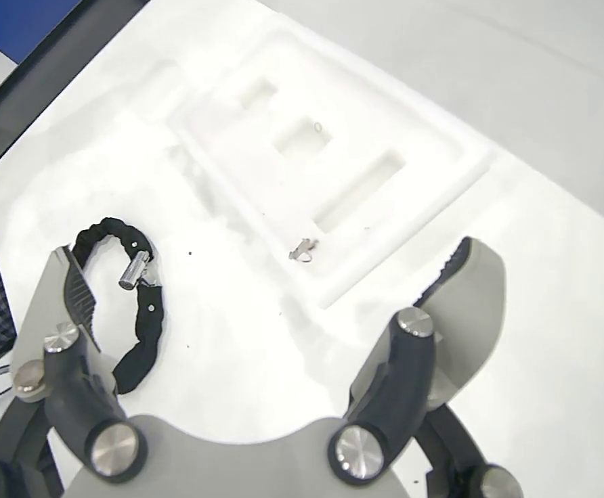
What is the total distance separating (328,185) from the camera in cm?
32.1

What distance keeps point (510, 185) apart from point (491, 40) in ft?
3.302

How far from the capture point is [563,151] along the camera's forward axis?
2.920 ft

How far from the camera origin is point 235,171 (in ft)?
1.149

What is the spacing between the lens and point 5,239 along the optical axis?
0.468 m

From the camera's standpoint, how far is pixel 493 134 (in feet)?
3.099

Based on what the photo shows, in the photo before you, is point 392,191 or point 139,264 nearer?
point 392,191

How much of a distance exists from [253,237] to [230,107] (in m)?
0.164

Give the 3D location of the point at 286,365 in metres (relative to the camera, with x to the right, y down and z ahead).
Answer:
(-0.018, 0.113, 0.320)

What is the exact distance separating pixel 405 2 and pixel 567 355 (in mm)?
1302

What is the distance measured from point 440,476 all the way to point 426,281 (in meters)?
0.235

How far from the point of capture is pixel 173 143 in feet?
1.389

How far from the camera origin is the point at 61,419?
0.061 metres

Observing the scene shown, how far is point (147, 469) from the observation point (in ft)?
0.176

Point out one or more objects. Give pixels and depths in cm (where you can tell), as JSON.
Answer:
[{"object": "white foam tray", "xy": [459, 182], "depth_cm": 30.1}, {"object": "black fabric-covered chain lock", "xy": [149, 324]}, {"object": "small metal key", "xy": [305, 250], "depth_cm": 30.8}]

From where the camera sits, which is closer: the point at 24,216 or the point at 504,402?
the point at 504,402

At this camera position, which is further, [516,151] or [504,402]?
[516,151]

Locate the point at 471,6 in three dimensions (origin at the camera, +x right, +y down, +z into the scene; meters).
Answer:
(0.569, -0.805, 1.059)
